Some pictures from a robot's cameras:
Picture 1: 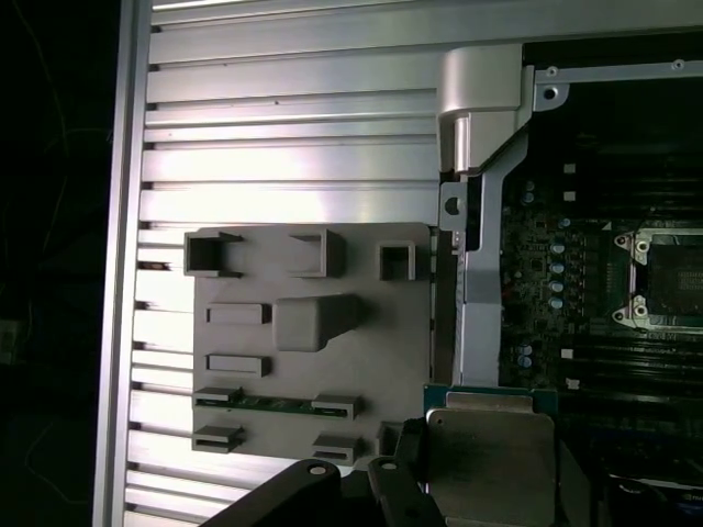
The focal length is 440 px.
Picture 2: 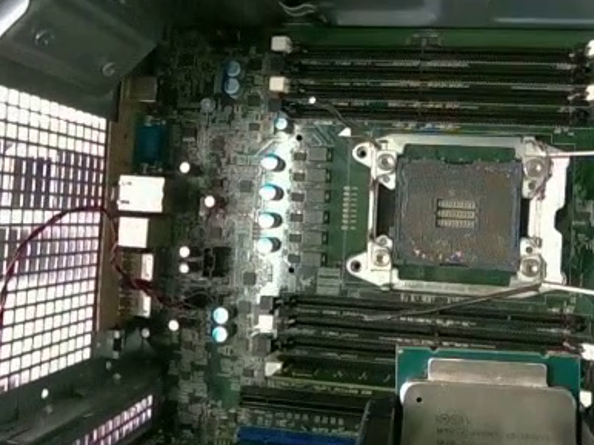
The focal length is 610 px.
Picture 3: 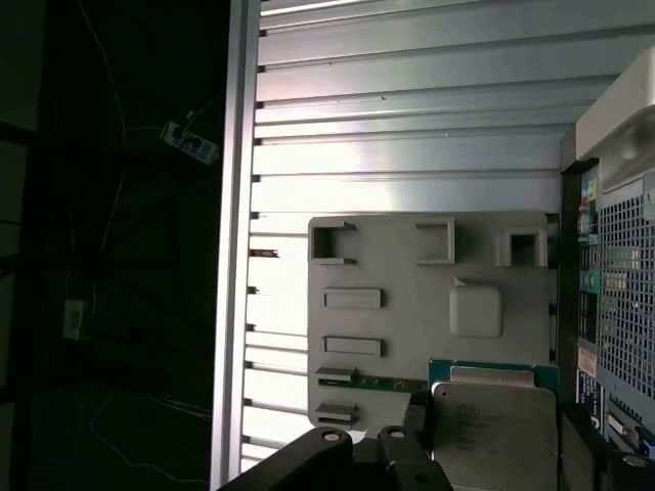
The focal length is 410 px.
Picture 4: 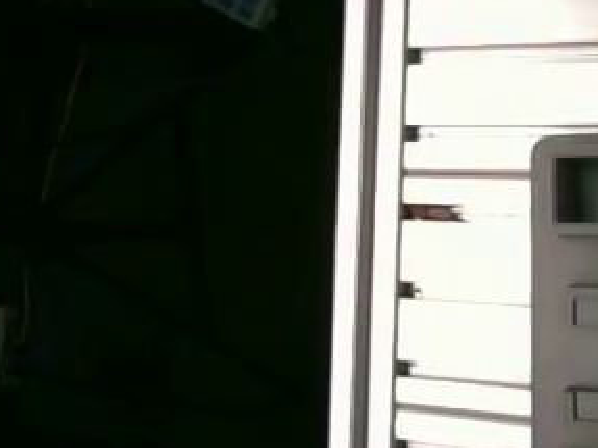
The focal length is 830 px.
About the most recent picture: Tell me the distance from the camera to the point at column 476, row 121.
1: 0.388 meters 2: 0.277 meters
1

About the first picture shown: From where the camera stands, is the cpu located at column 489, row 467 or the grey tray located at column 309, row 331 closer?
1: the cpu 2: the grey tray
1

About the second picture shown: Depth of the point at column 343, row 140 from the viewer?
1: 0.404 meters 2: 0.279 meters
2

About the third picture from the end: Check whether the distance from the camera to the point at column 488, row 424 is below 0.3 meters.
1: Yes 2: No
1

